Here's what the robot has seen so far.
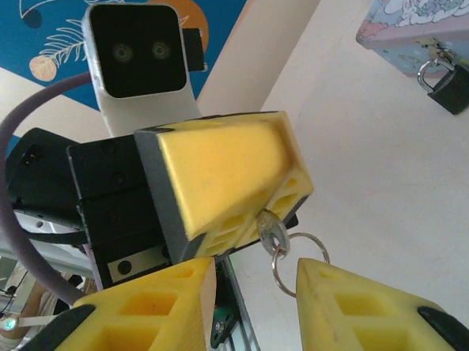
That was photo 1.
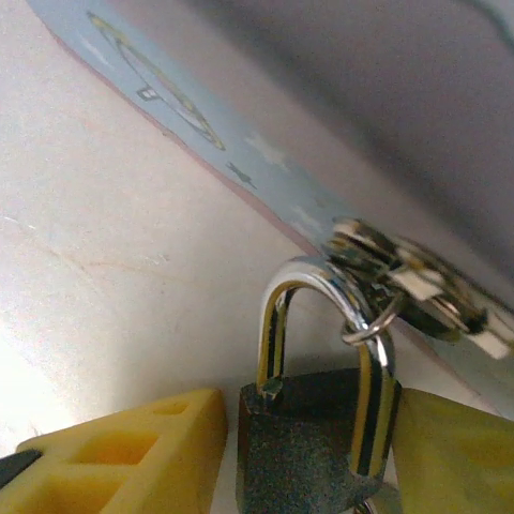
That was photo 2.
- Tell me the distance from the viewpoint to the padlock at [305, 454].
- Close to 0.08 m.
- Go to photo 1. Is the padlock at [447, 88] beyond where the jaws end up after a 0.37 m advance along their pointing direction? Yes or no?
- No.
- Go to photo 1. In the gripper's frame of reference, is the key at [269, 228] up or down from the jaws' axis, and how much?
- 0.01 m up in the wrist view.
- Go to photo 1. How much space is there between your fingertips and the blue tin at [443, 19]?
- Something like 0.23 m.
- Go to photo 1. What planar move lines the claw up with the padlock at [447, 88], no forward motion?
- 0.16 m right and 0.01 m up, roughly.
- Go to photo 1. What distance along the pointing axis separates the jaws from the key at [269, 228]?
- Around 0.01 m to go.
